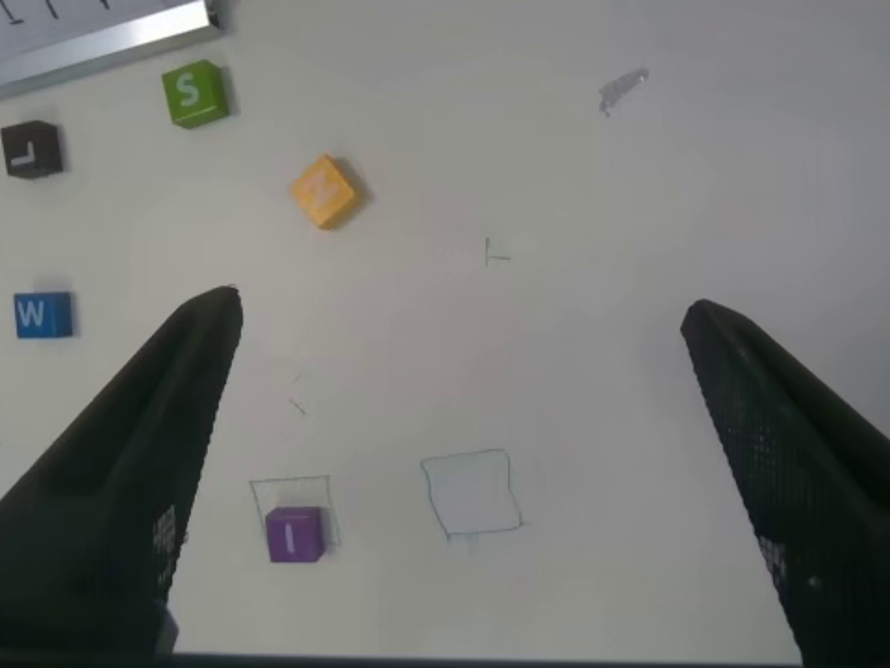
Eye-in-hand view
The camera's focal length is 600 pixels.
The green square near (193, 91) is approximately 33 mm in width.
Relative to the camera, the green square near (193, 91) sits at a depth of 342 mm.
